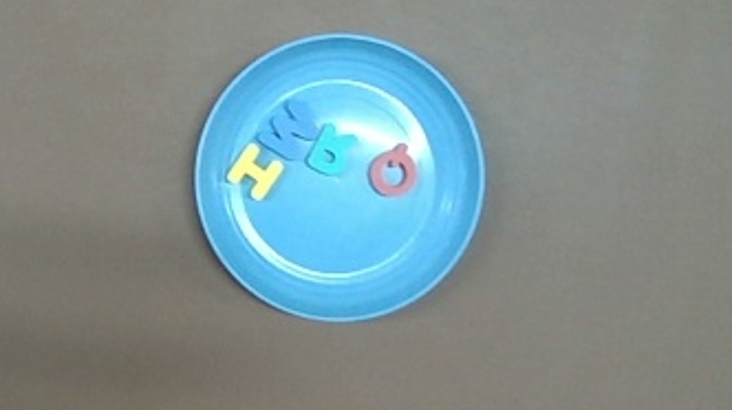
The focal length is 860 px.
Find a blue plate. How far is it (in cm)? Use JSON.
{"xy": [340, 159], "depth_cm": 60.2}
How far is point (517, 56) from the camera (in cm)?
59.7
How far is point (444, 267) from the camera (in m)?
0.587
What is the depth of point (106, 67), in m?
0.607
